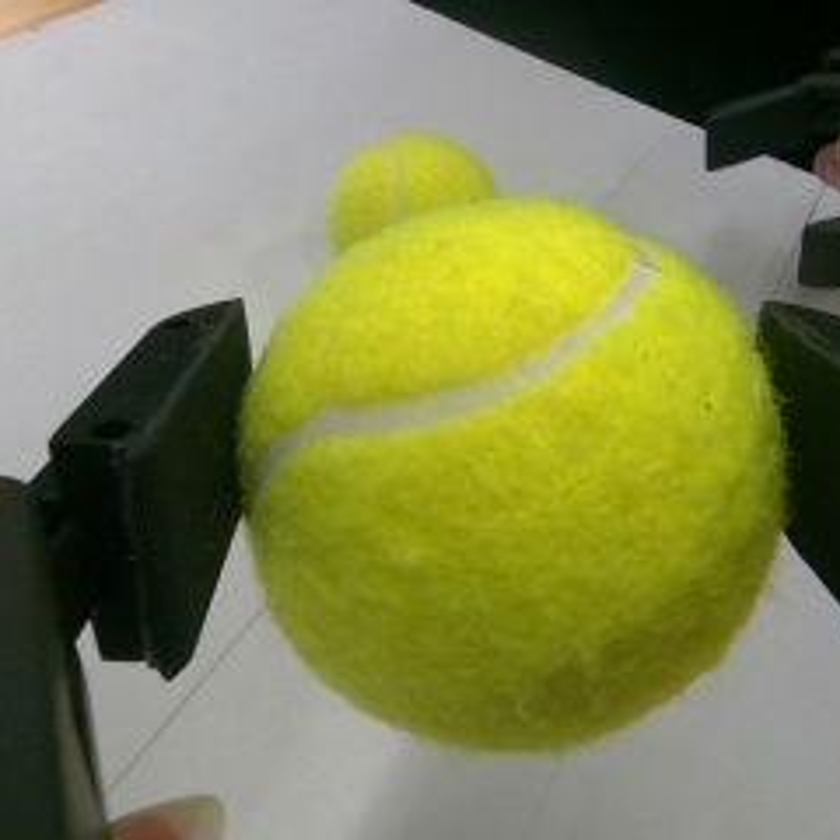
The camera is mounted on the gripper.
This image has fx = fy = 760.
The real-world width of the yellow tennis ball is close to 6.5 centimeters.
